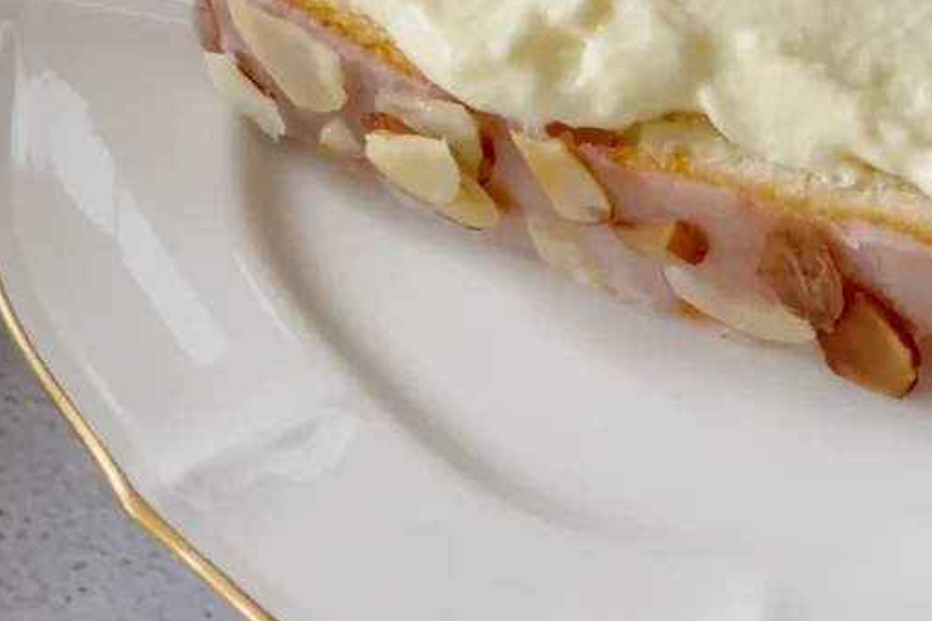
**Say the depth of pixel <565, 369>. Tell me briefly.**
The z-distance from the camera to pixel <565, 369> is 25 centimeters.

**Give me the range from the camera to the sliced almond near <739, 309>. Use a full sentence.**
The camera depth at the sliced almond near <739, 309> is 25 centimeters.

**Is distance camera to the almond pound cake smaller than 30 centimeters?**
Yes.

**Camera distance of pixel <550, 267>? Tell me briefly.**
Pixel <550, 267> sits 26 centimeters from the camera.

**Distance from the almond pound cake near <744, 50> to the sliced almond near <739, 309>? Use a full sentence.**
The sliced almond near <739, 309> and the almond pound cake near <744, 50> sit about 3 centimeters from each other.

